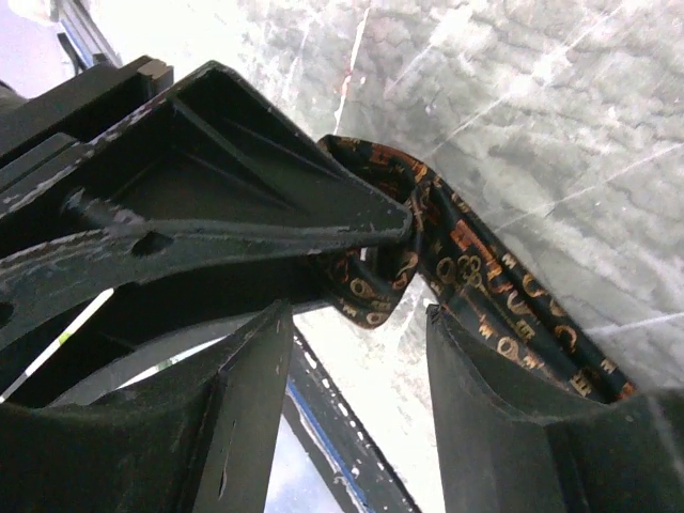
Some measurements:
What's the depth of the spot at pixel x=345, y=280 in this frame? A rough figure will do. That's 161 millimeters.
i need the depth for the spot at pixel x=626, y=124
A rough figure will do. The spot at pixel x=626, y=124 sits about 109 millimeters away.
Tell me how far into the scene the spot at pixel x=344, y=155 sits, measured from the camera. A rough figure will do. Around 176 millimeters.
